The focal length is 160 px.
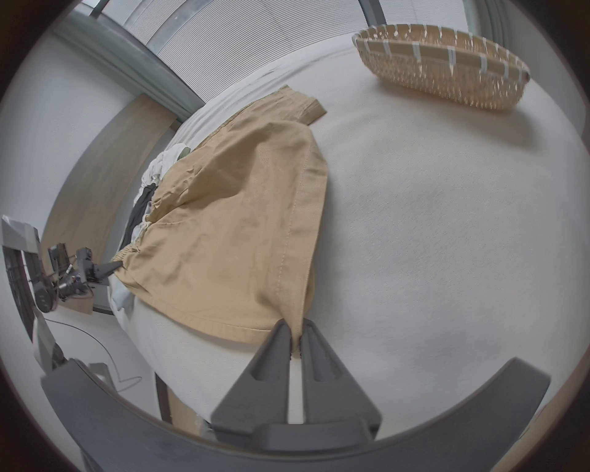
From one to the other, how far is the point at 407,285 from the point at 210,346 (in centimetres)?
19.7

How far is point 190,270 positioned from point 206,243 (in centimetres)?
4.3

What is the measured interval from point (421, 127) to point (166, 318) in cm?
41.5

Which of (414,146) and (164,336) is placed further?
(164,336)

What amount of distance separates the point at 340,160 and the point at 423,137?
8.5cm

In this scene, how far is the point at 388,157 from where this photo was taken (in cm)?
12.0

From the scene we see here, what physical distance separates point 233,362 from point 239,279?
3.32 inches

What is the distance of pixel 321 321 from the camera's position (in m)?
0.11

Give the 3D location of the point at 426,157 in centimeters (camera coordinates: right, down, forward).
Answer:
(11.2, -6.7, 10.2)

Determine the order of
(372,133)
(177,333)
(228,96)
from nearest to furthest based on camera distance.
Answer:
(372,133) → (177,333) → (228,96)

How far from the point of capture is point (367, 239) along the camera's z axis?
111 mm

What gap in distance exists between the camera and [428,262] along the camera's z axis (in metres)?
0.09

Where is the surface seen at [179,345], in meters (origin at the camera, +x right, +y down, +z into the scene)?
(-0.160, 0.152, 0.164)

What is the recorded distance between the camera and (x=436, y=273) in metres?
0.08

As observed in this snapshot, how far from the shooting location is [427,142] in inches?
4.10

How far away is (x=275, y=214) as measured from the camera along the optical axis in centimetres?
13.8

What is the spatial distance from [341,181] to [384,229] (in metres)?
0.06

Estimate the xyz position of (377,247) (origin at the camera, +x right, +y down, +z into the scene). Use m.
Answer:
(0.059, 0.008, 0.105)

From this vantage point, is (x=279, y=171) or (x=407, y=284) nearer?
(x=407, y=284)

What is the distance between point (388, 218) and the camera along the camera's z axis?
10.7 cm

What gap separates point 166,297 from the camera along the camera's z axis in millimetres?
185

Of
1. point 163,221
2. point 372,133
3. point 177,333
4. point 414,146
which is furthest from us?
point 163,221

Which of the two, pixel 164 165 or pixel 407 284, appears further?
pixel 164 165
